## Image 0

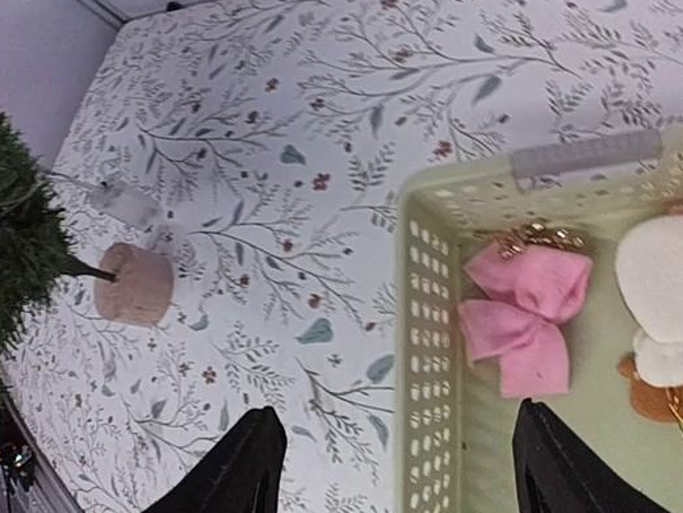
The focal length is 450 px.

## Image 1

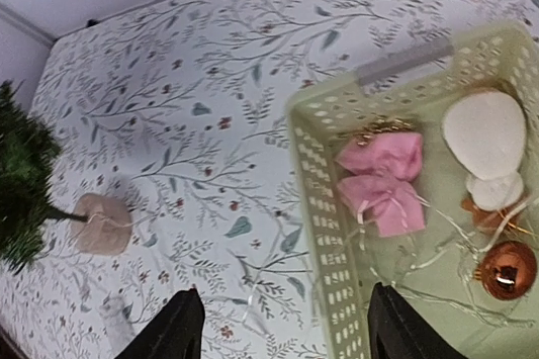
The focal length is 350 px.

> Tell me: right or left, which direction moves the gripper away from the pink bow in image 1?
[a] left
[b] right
a
